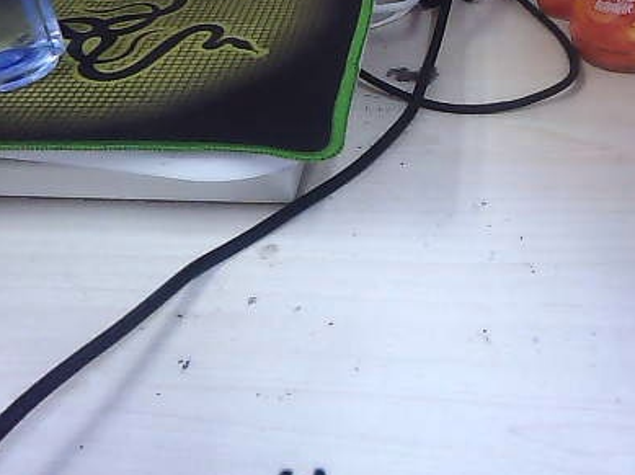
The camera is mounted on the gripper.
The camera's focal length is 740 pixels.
The range from the camera to the spot at pixel 92,185 is 33.6 cm.
The range from the camera to the spot at pixel 175,72 is 32.0 cm.
The range from the camera to the spot at pixel 531,368 is 26.7 cm.
The range from the camera to the spot at pixel 279,428 is 26.0 cm.
The range from the camera to the spot at pixel 428,25 is 47.3 cm.
